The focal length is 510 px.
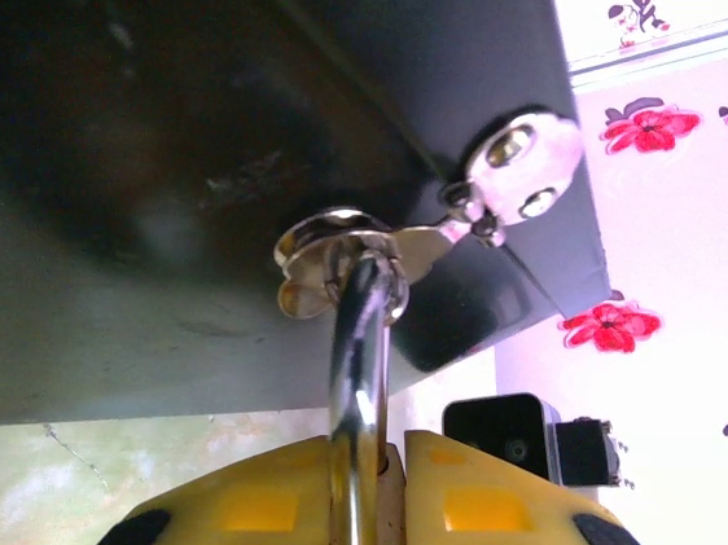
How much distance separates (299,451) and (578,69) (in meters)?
0.789

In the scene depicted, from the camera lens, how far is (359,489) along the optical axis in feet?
0.185

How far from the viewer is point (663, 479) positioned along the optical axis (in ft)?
1.931

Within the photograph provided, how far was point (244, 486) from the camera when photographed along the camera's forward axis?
7.0cm

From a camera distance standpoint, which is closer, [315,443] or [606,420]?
[315,443]

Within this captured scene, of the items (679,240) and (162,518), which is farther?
(679,240)

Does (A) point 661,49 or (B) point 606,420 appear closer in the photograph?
(B) point 606,420

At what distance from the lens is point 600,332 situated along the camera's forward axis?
657mm

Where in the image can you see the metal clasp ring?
(334, 242)

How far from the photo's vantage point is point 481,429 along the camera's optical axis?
0.647 feet

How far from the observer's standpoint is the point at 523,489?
6.9 centimetres

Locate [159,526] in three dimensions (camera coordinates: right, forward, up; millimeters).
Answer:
(-24, 60, -30)

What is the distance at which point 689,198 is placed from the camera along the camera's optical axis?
649 millimetres

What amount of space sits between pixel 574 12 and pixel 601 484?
2.107 feet

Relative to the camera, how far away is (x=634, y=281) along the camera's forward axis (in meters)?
0.654

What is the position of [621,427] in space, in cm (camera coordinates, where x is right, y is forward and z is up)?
(31.4, 61.9, -19.0)

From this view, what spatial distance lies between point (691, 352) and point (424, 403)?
39.9 cm

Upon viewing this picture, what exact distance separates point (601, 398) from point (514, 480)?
2.112ft
